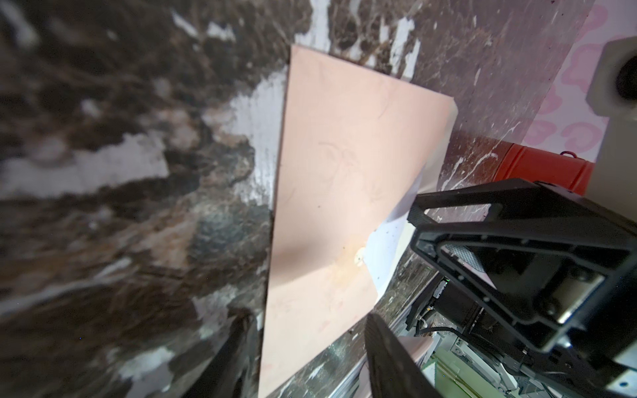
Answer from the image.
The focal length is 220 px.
What's the distance from my viewpoint to the red tin located at (541, 168)?
[a] 0.370 meters
[b] 0.251 meters
a
Next, the distance between the spot at (147, 377) and the red tin located at (541, 168).
[a] 0.267 meters
[b] 0.539 meters
[c] 0.132 meters
b
Which is further into the scene, the spot at (291, 143) or the spot at (398, 162)?
[a] the spot at (398, 162)
[b] the spot at (291, 143)
a
Does the spot at (258, 364) appear closer to the camera than the spot at (147, 377) in this picture?
[a] No
[b] Yes
a
Camera-to-spot at (545, 186) range?
[a] 0.285 meters
[b] 0.138 meters
[c] 0.589 meters
[d] 0.067 meters
b
How far into the scene is the spot at (552, 322), counting from the camera?
[a] 0.109 meters
[b] 0.053 meters
[c] 0.221 meters
[d] 0.026 meters
a
Less than 0.052 meters between the lens and the spot at (367, 176)?
[a] Yes
[b] No
b
